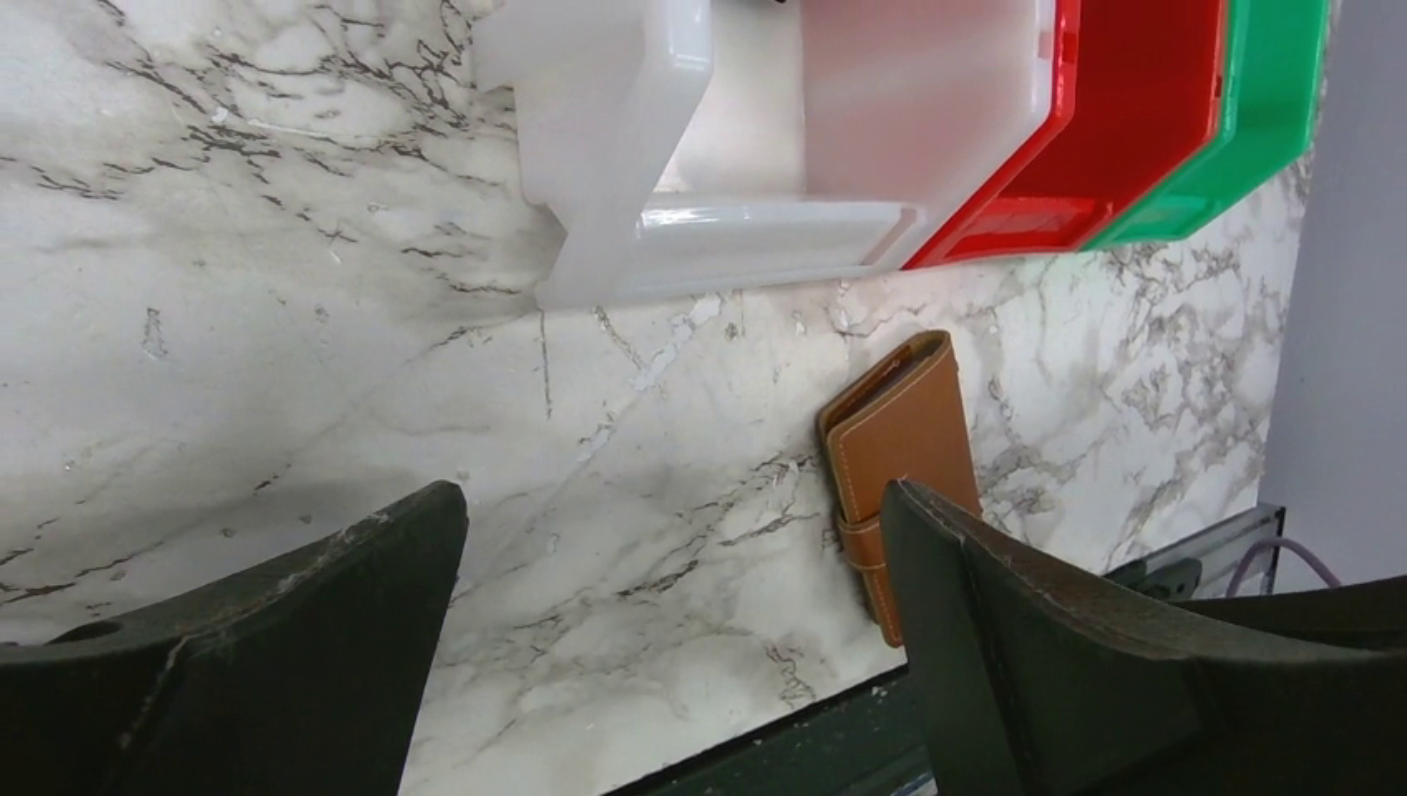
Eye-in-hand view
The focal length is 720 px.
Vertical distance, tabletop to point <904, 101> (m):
0.041
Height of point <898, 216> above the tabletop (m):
0.044
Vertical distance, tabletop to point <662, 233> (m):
0.046
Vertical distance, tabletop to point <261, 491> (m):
0.000
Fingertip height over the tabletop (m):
0.059
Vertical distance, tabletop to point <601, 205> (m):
0.054
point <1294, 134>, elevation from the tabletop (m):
0.074
